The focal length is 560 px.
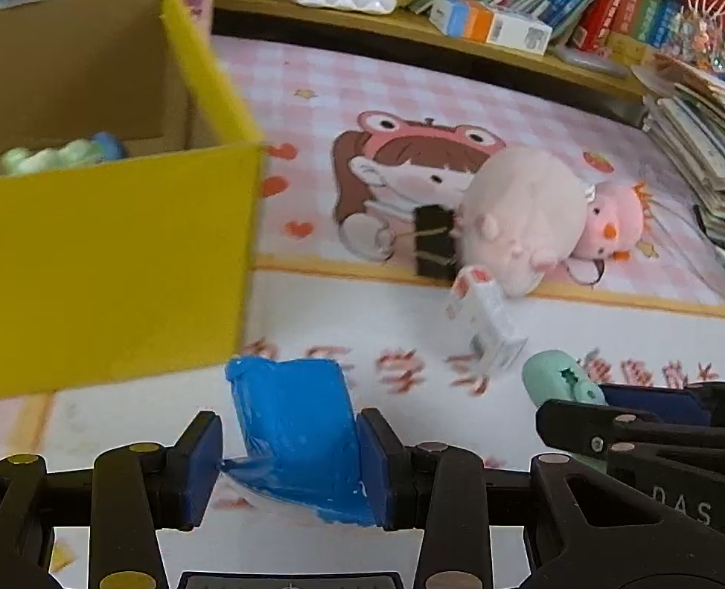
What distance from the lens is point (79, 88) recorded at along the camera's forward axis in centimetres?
31.7

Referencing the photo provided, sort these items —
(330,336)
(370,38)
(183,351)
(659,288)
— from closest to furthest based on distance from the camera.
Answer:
1. (183,351)
2. (330,336)
3. (659,288)
4. (370,38)

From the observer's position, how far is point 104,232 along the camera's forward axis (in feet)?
0.56

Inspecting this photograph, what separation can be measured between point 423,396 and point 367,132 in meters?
0.26

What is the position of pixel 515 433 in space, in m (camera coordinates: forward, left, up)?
(0.267, -0.078, -0.069)

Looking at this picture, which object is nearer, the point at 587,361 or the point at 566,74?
the point at 587,361

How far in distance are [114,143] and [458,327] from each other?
0.23 meters

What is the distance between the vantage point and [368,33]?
0.59 metres

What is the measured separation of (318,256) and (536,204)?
130 millimetres

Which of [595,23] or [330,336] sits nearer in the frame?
[330,336]

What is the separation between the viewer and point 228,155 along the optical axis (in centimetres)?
17.2

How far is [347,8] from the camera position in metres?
0.56

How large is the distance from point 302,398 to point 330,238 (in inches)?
8.00

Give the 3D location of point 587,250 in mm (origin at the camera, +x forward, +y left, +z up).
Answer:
(375, -162, 30)

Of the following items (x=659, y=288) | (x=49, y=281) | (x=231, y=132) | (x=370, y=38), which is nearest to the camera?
(x=49, y=281)

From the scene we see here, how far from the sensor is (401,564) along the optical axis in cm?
20.7

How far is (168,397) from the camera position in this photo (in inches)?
9.25

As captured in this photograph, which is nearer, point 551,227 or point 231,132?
point 231,132

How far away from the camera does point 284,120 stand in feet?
1.43

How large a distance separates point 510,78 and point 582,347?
0.44 m

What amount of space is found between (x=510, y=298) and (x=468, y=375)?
76 mm

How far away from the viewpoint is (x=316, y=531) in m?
0.21

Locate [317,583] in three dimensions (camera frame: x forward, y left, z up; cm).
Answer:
(6.1, 0.5, -3.5)
